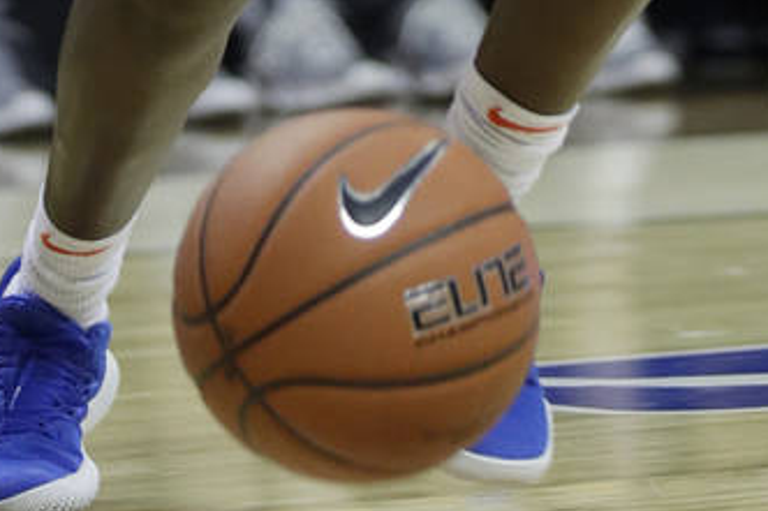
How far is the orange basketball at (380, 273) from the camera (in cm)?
566.4
